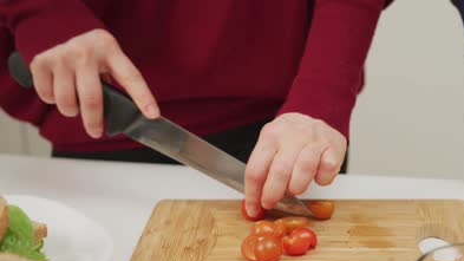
A ruler laid along the kitchen knife at x=165, y=139 would read about 306 millimeters.
The picture puts the white plate at x=67, y=233 at a depth of 1008 millimeters.
